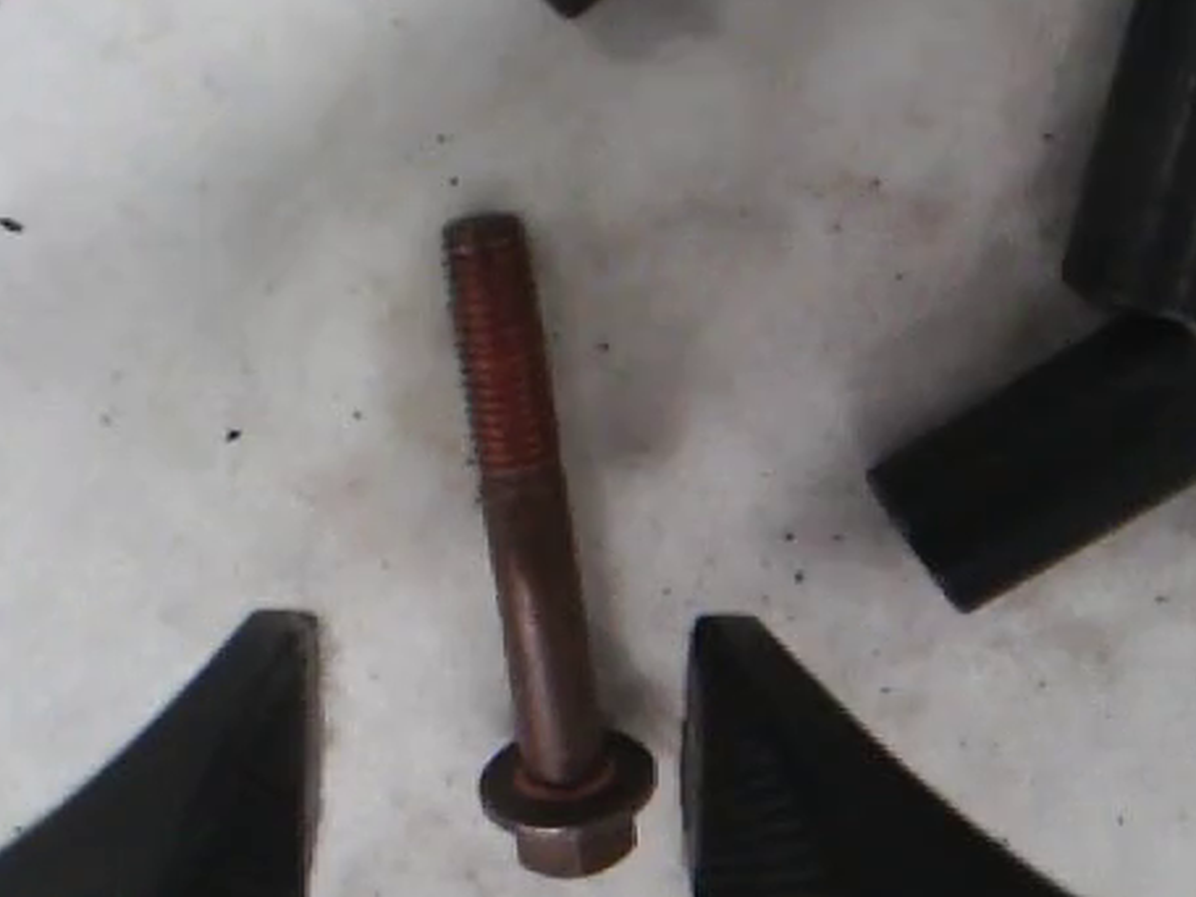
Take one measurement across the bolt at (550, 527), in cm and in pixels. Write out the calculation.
Physical size ~ 6.8 cm
Opposite edges: (533, 272), (574, 877)
Size in pixels = sqrt((574 - 533)**2 + (877 - 272)**2) = 606 px
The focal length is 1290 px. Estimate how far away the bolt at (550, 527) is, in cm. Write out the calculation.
Depth = focal length * physical size / size in pixels = 1290 * 6.8 / 606 = 14.5 cm
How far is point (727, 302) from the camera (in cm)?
14.1
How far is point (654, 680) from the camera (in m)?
0.155
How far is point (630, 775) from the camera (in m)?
0.150
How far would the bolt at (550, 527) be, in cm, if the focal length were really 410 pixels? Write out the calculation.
Depth = focal length * physical size / size in pixels = 410 * 6.8 / 606 = 4.6 cm
